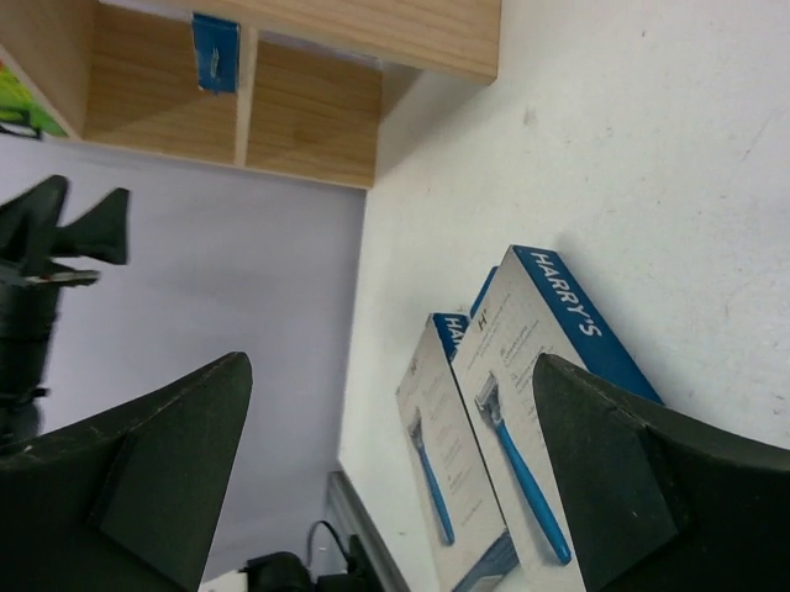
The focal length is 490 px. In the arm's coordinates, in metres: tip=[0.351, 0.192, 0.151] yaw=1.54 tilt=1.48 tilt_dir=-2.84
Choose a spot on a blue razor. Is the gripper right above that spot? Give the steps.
Blue razor: pixel (486, 401)
Spot straight below the gripper: (755, 379)
Gap right in the image ≈ -0.147 m
Gap up in the image ≈ 0.010 m (measured parallel to the ground, though from here the point appears below the landing spot)
Image right, in the arm's axes = (cos(yaw), sin(yaw)) = (cos(1.54), sin(1.54)) = (0.031, 1.000)
Image up, in the arm's axes = (-sin(yaw), cos(yaw)) = (-1.000, 0.031)
Move = gap right × image right + gap up × image up = -0.147 × (0.031, 1.000) + 0.010 × (-1.000, 0.031) = (-0.015, -0.147) m
New position = tip + move = (0.351, 0.192) + (-0.015, -0.147) = (0.336, 0.045) m
Distance to move = √((-0.015)² + (-0.147)²) = 0.148 m
Lined up (within 0.02 m)? 0.148 ≥ 0.02, so no
